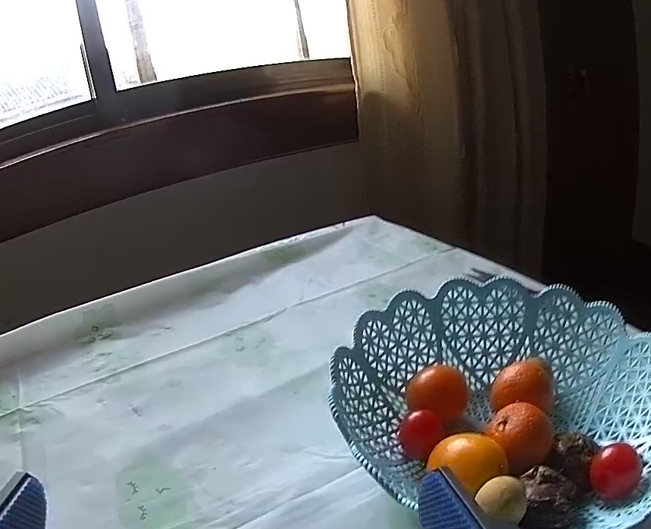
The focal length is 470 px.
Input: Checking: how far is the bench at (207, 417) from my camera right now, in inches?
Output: 11.5 in
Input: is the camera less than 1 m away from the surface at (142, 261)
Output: yes
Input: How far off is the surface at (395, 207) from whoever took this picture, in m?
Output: 0.945 m
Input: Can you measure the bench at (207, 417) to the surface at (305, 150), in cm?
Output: 65.5 cm
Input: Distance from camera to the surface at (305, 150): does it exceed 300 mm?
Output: yes
